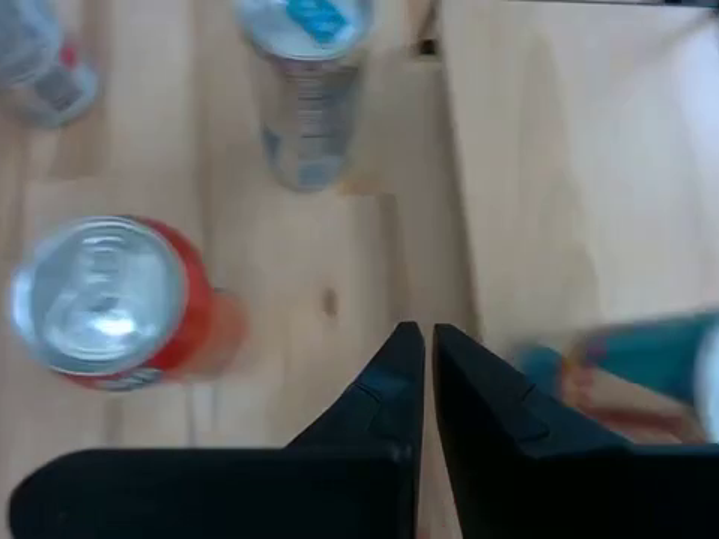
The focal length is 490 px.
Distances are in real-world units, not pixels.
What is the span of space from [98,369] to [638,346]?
177mm

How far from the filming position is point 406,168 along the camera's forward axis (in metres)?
0.32

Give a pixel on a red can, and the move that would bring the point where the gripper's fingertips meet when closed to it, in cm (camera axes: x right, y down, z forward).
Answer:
(107, 304), offset (-10.2, -0.6, 6.1)

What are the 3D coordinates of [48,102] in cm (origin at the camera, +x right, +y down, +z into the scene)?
(-17.5, -9.4, 28.4)

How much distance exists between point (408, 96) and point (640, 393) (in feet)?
0.81

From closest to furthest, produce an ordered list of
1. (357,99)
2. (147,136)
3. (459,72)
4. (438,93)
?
(357,99) → (459,72) → (147,136) → (438,93)

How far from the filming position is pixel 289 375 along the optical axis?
28.7cm

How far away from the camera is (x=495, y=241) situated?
0.27 metres

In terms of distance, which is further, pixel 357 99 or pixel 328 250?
pixel 328 250

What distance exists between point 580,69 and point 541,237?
116 mm

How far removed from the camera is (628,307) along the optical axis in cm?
26.5

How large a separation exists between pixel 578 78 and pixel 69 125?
0.32m

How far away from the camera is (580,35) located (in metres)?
0.30

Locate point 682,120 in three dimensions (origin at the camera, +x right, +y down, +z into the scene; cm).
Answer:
(20.6, -9.5, 29.5)

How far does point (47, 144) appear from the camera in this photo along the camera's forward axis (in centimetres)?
30.4

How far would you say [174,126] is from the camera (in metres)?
0.31

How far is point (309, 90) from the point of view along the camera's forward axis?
0.656 ft

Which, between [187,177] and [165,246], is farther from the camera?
[187,177]
